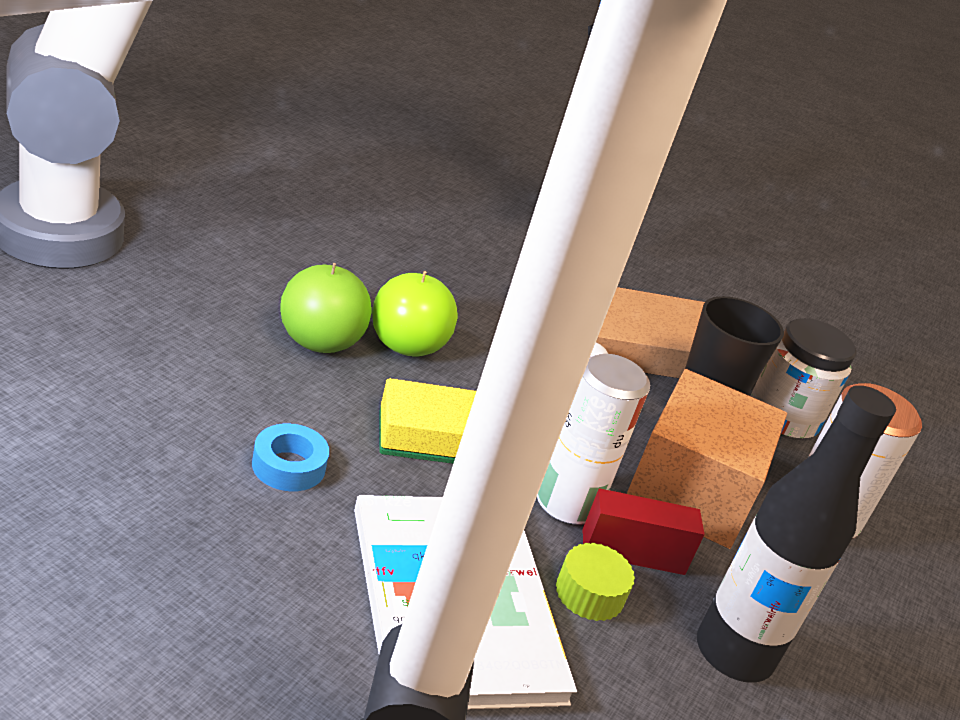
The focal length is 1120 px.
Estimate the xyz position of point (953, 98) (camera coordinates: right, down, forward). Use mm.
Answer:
(881, -487, 2083)

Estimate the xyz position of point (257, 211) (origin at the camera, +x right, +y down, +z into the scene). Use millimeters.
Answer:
(-230, -153, 1155)

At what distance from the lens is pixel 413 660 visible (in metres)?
0.56

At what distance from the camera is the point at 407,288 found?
0.97m

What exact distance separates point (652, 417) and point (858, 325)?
1.219 feet

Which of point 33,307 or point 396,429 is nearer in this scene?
point 396,429

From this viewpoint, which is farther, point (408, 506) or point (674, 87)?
point (408, 506)

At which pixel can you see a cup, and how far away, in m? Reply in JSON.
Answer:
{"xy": [729, 351], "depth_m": 0.953}

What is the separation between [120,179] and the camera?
1.14 metres

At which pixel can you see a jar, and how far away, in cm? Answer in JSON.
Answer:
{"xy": [806, 375], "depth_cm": 100.0}

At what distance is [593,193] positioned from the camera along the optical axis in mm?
406

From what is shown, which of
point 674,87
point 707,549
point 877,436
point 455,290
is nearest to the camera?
point 674,87

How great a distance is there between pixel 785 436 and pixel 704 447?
7.97 inches

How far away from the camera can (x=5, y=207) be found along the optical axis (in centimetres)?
98.8

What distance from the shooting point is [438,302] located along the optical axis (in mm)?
973

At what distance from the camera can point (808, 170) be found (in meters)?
1.61

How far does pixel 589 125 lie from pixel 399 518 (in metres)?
0.47

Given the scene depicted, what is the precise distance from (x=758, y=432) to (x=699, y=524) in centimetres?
10.9

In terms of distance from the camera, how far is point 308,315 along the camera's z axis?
36.91 inches
